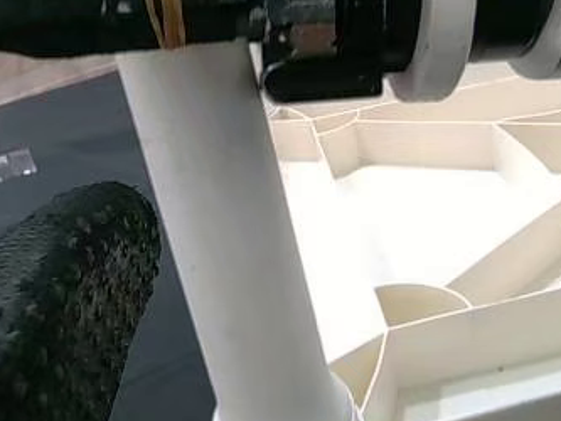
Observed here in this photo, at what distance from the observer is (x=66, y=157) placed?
59.9 centimetres

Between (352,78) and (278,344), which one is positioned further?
(278,344)

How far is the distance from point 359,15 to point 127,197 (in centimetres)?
6.8

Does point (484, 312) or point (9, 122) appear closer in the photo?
point (484, 312)

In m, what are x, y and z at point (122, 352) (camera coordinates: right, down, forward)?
(-0.020, 0.018, 0.092)

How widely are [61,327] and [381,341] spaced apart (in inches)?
8.13

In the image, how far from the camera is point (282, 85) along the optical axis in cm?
14.6

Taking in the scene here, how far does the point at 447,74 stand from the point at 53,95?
2.267ft

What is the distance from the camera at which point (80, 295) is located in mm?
77

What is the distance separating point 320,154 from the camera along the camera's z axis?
45.0cm

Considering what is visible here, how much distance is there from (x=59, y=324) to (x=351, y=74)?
0.304 ft

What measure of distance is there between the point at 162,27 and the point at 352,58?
0.04 m

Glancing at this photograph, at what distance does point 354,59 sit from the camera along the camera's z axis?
0.473 ft

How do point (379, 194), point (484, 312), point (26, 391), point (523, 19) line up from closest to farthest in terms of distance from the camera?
point (26, 391), point (523, 19), point (484, 312), point (379, 194)

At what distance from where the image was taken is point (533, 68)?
0.17 m

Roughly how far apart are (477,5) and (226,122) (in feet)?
0.22

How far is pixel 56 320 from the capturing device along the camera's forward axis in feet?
0.24

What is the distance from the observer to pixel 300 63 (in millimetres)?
142

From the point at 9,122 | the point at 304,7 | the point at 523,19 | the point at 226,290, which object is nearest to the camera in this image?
the point at 304,7

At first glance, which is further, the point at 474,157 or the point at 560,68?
the point at 474,157

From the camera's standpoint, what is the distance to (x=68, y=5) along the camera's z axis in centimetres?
12.4

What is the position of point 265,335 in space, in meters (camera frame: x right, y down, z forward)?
(-0.004, 0.036, 0.204)

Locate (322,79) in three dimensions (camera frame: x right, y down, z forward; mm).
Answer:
(9, -28, 146)
